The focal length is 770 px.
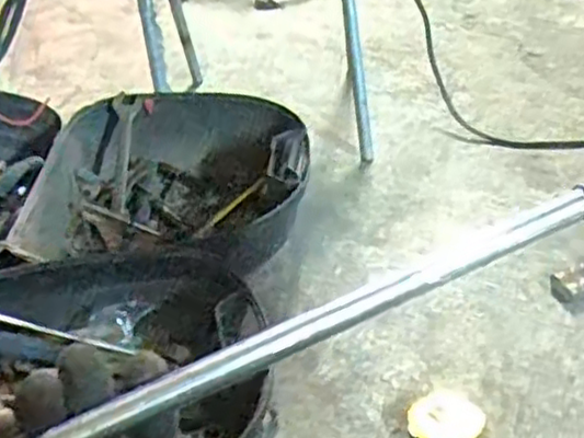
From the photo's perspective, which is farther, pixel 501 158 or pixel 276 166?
pixel 501 158

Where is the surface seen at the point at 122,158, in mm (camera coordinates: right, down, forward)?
(-268, -96, 1232)

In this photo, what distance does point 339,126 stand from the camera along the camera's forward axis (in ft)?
4.513

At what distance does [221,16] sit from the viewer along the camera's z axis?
5.780 ft

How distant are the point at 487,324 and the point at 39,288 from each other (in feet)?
1.812

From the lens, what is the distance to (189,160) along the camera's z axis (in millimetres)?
1241

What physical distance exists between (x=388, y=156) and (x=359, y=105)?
10.0 cm

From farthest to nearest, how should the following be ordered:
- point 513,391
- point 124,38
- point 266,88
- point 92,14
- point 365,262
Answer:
1. point 92,14
2. point 124,38
3. point 266,88
4. point 365,262
5. point 513,391

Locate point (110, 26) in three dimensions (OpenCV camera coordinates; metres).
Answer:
(-0.388, -0.410, 1.666)

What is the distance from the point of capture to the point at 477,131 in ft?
4.273

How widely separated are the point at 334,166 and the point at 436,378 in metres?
0.431

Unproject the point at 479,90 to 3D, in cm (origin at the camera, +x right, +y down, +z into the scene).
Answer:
(33.7, -23.2, 138.3)

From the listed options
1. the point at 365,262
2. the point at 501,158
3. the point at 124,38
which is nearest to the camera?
the point at 365,262

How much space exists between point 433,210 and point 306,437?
44.5cm

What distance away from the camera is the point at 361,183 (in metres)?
1.227

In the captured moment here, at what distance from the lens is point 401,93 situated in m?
1.403

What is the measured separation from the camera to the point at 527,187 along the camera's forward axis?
1.206 metres

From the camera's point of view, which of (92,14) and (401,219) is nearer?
(401,219)

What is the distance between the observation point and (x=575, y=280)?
99.2cm

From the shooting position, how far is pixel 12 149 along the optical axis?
1.279 m

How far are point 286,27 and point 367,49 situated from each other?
0.901ft

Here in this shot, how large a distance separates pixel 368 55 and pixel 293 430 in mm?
859

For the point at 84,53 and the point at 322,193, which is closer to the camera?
the point at 322,193
